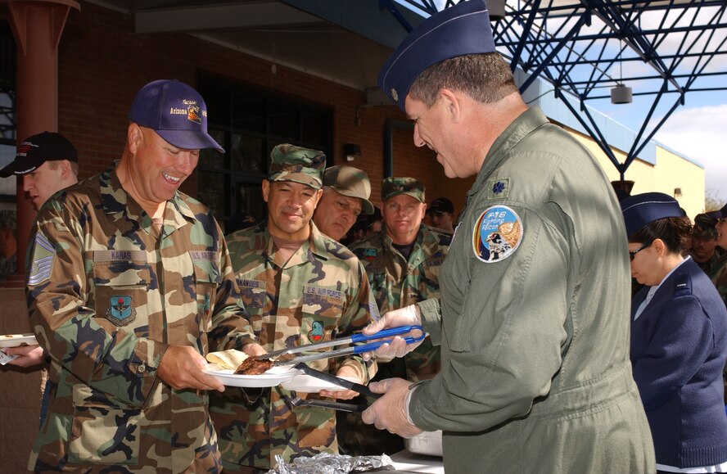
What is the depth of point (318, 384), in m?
2.318
